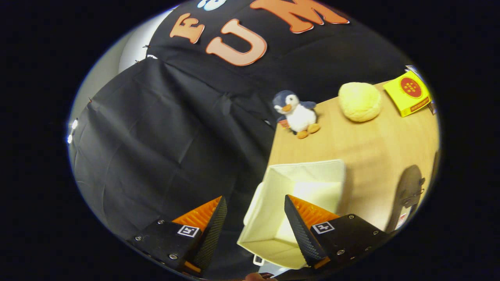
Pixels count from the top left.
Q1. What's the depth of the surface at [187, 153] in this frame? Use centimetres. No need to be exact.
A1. Its depth is about 69 centimetres.

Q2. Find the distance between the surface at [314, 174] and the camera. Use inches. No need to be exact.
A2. 12 inches, roughly.

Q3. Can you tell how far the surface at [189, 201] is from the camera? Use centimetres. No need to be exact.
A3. I'd say 61 centimetres.

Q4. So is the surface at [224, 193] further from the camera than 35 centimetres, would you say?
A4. Yes.

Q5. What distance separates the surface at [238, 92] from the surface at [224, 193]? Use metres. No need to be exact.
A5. 0.79 metres or so.

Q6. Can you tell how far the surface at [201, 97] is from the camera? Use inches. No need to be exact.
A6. I'd estimate 31 inches.

